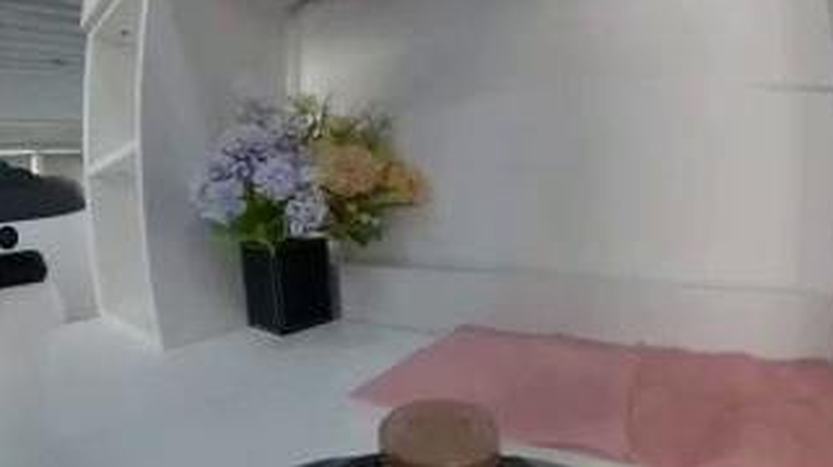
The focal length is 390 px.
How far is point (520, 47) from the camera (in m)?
0.398
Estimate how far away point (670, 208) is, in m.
0.354
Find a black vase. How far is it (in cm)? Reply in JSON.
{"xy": [289, 281], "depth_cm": 47.6}
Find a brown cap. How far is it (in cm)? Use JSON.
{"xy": [439, 450], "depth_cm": 9.1}
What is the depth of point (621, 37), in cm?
34.7
